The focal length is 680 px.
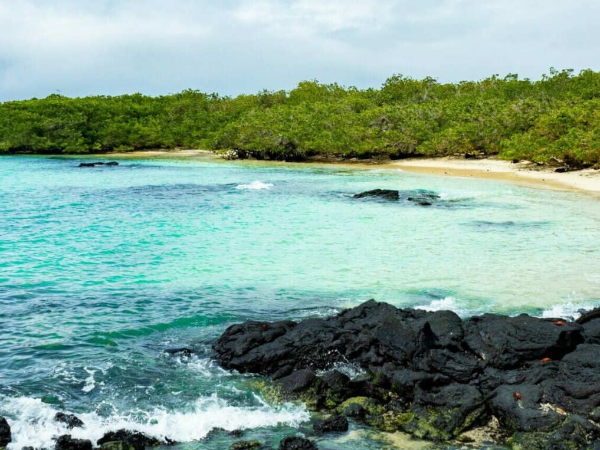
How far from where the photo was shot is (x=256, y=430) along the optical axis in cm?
801

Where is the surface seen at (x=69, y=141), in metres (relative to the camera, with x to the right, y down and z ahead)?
(-21.80, -7.96, 66.36)

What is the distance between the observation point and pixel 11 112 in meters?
71.5

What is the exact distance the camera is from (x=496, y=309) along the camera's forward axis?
12.1 m

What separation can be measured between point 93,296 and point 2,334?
2.37 m

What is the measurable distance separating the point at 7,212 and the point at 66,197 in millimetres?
5503

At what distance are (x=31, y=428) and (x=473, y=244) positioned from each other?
42.3 feet

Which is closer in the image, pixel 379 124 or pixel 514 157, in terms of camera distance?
pixel 514 157

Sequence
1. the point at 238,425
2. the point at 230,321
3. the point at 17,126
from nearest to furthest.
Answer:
the point at 238,425, the point at 230,321, the point at 17,126

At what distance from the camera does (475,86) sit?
72670 mm

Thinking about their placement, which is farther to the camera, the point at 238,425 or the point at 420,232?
the point at 420,232

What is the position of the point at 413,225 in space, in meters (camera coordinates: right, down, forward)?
(3.67, 0.02, 21.74)

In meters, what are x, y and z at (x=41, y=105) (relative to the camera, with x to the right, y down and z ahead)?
(-26.09, -12.15, 70.96)

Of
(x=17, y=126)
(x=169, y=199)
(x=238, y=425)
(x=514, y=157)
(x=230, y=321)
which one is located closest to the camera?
(x=238, y=425)

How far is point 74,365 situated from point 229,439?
10.9 feet

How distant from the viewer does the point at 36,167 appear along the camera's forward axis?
168 feet

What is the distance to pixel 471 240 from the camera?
1872 cm

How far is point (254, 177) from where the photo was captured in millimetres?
41477

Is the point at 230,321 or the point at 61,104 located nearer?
the point at 230,321

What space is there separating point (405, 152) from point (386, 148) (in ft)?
5.44

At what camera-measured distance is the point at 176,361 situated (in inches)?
398

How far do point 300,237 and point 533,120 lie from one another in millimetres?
29473

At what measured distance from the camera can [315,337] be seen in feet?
33.2
